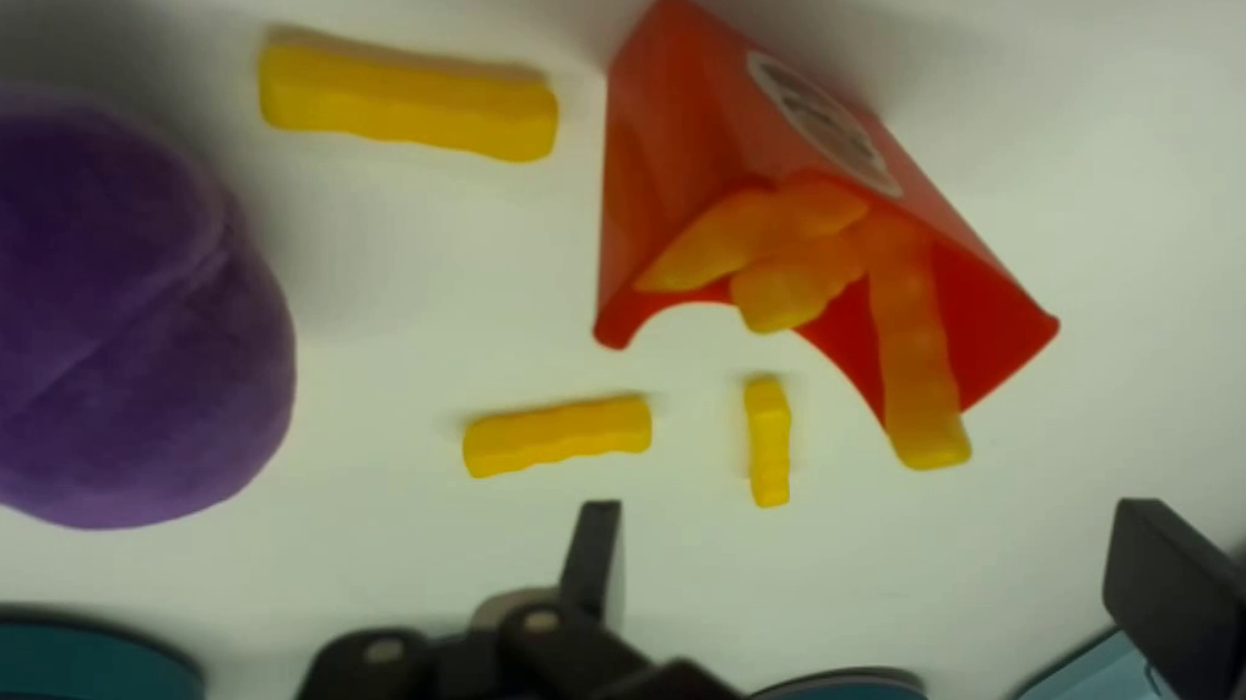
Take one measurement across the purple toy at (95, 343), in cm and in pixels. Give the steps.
Actual span: about 7.1 cm
Opposite edges: (95, 109), (95, 527)
Span in the image = 527 - 109 = 418 px
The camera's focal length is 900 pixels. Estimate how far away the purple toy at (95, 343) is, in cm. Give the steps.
Distance = focal length * actual span / span in the image = 900 * 7.1 / 418 = 15.3 cm
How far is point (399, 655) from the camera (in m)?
0.107
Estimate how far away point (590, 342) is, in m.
0.236
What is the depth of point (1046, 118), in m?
0.206
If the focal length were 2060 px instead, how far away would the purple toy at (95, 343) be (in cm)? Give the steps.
Distance = focal length * actual span / span in the image = 2060 * 7.1 / 418 = 35.0 cm
